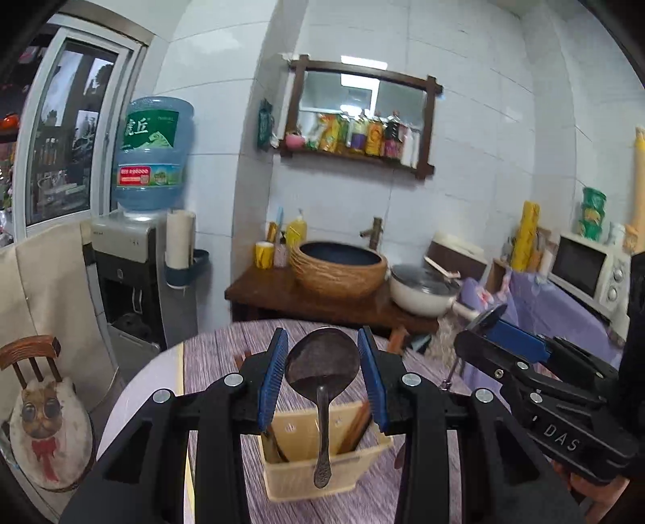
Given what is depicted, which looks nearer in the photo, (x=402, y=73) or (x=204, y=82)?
(x=204, y=82)

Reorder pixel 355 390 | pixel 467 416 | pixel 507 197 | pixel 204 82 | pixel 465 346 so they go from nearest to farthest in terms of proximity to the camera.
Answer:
pixel 467 416 → pixel 465 346 → pixel 355 390 → pixel 204 82 → pixel 507 197

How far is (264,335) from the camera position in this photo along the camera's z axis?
622 mm

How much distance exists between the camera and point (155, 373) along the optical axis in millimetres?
398

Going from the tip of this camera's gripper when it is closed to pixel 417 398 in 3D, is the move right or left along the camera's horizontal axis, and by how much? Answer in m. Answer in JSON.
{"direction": "right", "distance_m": 0.030}

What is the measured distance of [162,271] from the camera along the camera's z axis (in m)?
0.663

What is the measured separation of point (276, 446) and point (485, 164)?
4.746 feet

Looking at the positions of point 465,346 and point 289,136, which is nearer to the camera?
point 465,346

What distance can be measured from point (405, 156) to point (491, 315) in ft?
3.446

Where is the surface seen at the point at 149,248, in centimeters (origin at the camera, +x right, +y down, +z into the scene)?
(-50.4, -6.4, 58.8)

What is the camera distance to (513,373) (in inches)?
3.48

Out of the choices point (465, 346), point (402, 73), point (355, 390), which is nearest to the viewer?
point (465, 346)

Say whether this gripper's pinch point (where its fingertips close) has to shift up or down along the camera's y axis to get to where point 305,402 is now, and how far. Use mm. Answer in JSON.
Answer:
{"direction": "down", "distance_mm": 222}

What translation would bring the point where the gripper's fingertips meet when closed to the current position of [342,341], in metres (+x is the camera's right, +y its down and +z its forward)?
(0.009, -0.001, -0.015)

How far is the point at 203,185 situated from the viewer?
0.787 metres

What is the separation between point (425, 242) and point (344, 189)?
1.618 ft

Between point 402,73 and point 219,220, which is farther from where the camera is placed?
point 402,73

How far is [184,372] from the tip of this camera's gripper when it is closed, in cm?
45.7

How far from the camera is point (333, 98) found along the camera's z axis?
3.309 feet

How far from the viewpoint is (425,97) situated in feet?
3.084

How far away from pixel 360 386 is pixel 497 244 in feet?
3.930

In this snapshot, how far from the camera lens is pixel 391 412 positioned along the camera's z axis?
66 mm

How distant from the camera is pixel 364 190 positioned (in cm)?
113.9

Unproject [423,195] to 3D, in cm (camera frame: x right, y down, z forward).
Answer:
(49.5, -37.3, 112.1)

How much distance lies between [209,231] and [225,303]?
294mm

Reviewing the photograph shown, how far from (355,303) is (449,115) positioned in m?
1.068

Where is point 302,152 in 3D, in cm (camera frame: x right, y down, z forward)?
(-9.7, -55.9, 108.0)
